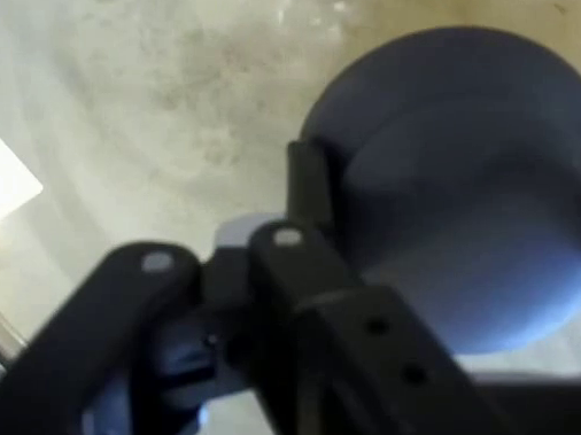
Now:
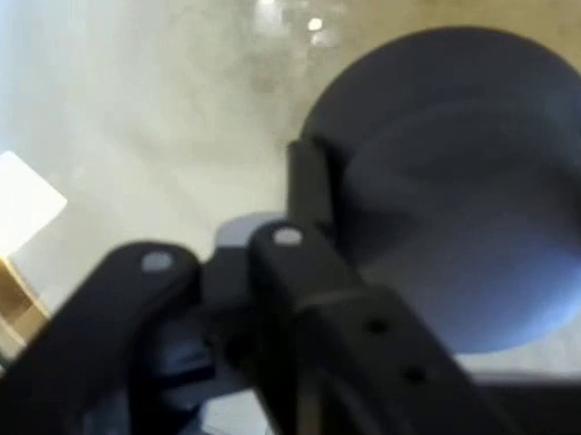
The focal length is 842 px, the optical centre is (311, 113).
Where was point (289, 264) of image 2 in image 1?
on the gripper
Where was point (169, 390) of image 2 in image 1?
on the gripper
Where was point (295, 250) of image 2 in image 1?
on the gripper
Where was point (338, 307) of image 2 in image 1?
on the gripper
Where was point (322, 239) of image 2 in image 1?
on the gripper
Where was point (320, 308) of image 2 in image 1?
on the gripper
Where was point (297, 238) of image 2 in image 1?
on the gripper
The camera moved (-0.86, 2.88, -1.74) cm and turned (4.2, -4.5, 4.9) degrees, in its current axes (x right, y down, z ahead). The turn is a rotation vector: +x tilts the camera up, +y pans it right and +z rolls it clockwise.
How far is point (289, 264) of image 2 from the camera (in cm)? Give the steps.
Match in image 1: it moves with the camera, so can't triangulate
Depth: about 11.7 cm
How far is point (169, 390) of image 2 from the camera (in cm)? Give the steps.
Match in image 1: it moves with the camera, so can't triangulate
Depth: about 11.5 cm
